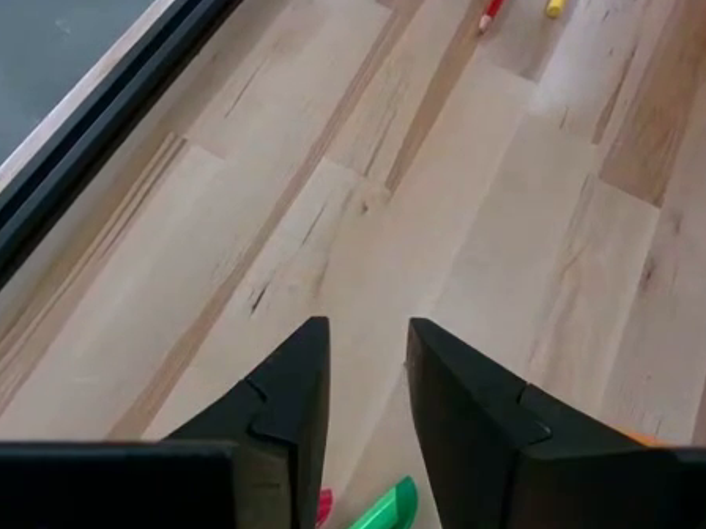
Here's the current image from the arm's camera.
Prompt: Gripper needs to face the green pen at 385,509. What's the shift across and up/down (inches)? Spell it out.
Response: Right zero inches / down five inches.

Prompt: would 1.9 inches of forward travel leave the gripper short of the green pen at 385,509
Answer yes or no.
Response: Yes.

